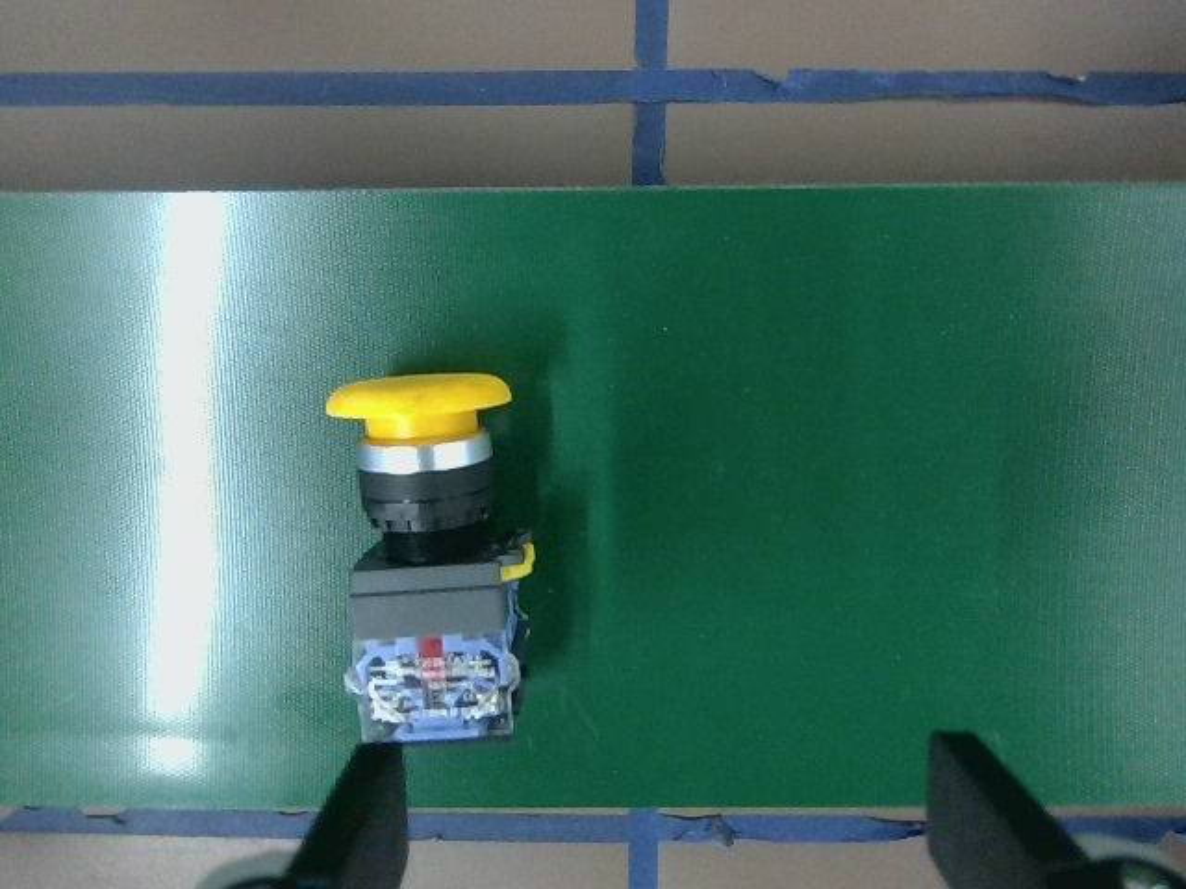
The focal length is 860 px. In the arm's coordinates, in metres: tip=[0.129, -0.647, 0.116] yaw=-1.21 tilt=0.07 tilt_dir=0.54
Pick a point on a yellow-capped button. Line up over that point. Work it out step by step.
Yellow-capped button: at (430, 558)
Going straight down, the gripper lands at: (648, 673)
Error right in the image ≈ -0.045 m
Error up in the image ≈ 0.034 m
Image right, in the arm's axes = (cos(yaw), sin(yaw)) = (cos(-1.21), sin(-1.21)) = (0.353, -0.936)
Image up, in the arm's axes = (-sin(yaw), cos(yaw)) = (0.936, 0.353)
Move = error right × image right + error up × image up = -0.045 × (0.353, -0.936) + 0.034 × (0.936, 0.353) = (0.016, 0.054) m
Goal = tip + move = (0.129, -0.647) + (0.016, 0.054) = (0.145, -0.593) m
Length of the move = √(0.016² + 0.054²) = 0.056 m
Lined up already (within 0.02 m)? 0.056 ≥ 0.02, so no
